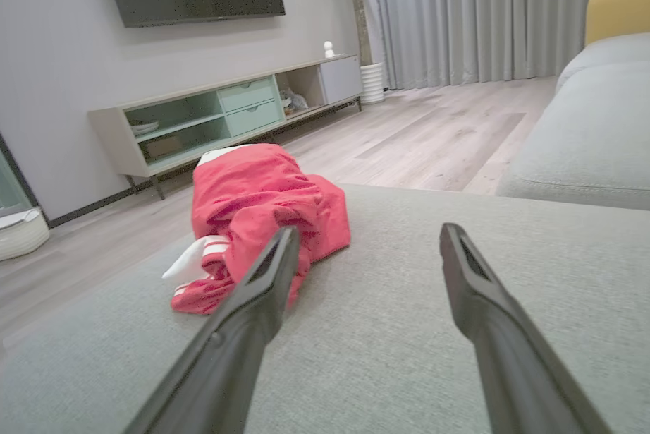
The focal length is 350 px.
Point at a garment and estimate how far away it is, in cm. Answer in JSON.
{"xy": [257, 209], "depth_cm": 28.3}
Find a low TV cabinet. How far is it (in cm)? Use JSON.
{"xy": [230, 113], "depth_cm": 215.2}
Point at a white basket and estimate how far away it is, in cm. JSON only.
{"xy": [4, 233], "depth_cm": 147.7}
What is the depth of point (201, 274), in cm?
34.3
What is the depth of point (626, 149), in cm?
52.9
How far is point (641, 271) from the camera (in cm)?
25.9
